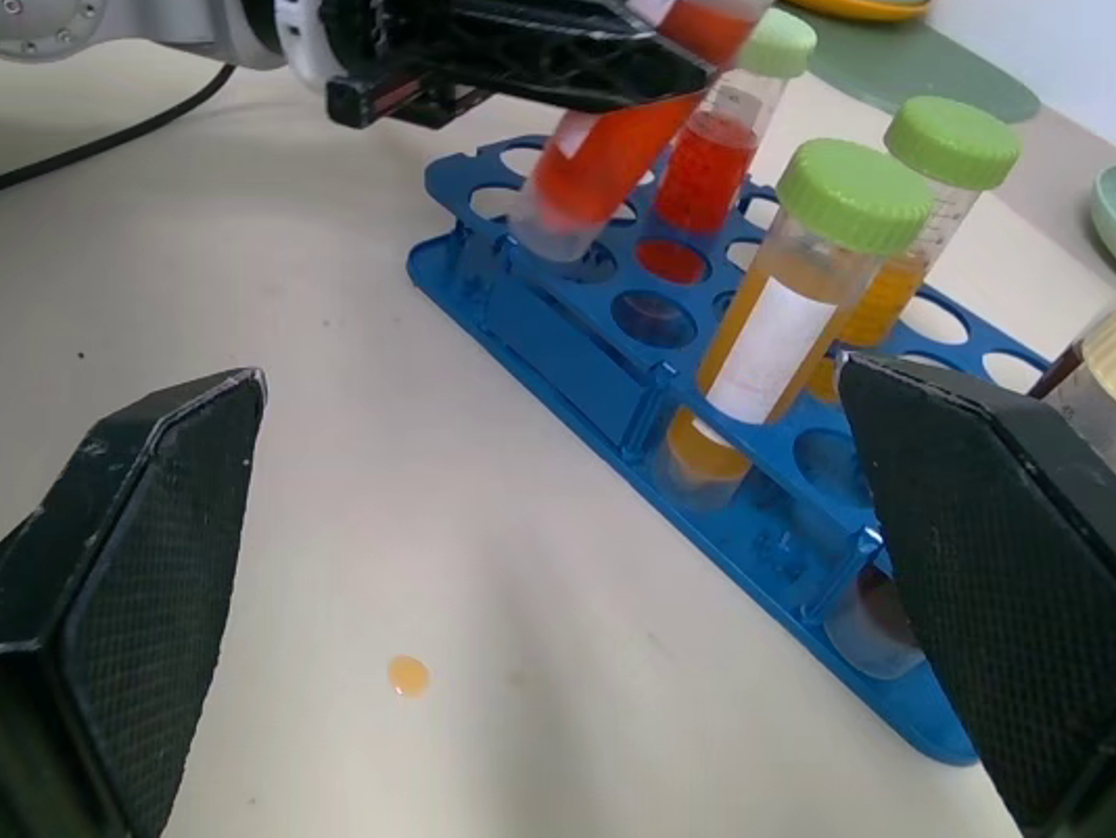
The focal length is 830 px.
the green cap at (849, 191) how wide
Approximately 3.2 cm.
